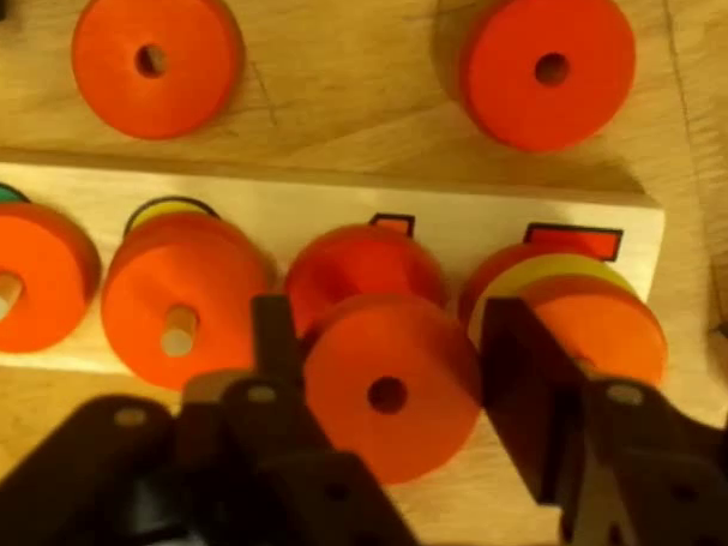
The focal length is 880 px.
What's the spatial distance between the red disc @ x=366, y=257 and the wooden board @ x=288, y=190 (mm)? 24
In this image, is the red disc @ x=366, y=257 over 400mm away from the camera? No
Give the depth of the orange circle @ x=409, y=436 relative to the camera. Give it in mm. 170
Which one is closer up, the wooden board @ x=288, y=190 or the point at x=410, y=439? point at x=410, y=439
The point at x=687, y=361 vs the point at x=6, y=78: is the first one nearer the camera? No
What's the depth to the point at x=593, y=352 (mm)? 189
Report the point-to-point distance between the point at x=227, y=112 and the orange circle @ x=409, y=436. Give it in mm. 86
